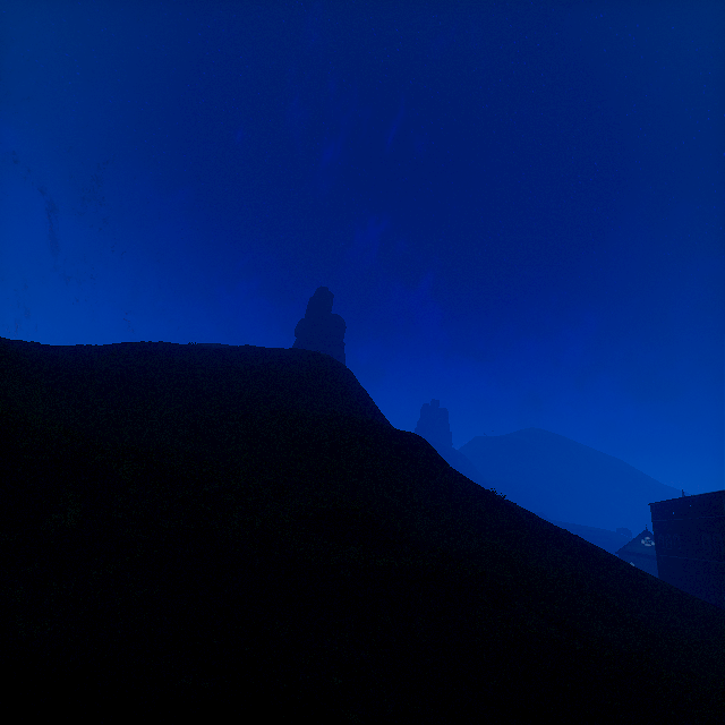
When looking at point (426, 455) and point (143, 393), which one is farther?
point (426, 455)

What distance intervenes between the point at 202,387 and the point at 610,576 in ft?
107

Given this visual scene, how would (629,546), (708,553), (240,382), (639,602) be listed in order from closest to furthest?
(639,602) → (240,382) → (708,553) → (629,546)

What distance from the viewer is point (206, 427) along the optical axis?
76.2ft

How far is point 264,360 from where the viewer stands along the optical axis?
4166cm

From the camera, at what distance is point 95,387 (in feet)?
78.6

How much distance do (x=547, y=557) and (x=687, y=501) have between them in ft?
94.8

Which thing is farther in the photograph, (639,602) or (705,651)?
(639,602)

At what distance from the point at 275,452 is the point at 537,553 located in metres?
18.6

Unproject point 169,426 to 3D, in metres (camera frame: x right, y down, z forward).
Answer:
(-12.08, 4.00, 22.67)

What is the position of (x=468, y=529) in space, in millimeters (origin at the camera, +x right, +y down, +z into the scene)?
(7218, 11387, 24703)

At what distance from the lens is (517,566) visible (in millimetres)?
20062

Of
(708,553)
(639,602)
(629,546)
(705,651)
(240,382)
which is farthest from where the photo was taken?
(629,546)

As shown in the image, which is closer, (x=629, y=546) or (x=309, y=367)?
(x=309, y=367)

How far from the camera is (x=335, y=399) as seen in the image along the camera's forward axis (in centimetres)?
3950

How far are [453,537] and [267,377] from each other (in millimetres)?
22473

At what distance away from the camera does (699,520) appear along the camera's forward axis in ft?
124

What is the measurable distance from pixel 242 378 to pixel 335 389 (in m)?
11.1

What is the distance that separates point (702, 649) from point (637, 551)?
2823 inches

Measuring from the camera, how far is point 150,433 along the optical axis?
20312mm

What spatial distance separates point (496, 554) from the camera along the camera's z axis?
20172mm

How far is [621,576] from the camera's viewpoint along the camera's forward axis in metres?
24.9

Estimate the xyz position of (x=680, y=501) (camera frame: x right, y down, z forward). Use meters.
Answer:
(36.38, 15.89, 41.50)
